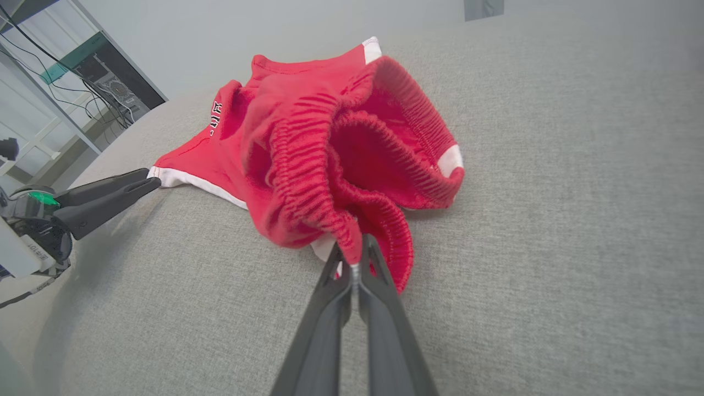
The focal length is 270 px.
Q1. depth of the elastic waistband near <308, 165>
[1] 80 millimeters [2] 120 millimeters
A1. 1

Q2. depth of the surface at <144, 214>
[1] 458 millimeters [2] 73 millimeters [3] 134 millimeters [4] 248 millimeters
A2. 4

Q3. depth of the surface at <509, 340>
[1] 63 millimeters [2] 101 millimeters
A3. 2

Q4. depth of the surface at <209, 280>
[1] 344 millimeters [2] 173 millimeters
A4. 2

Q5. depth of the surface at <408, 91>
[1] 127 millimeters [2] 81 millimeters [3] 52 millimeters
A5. 1

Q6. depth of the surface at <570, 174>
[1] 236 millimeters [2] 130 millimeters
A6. 2

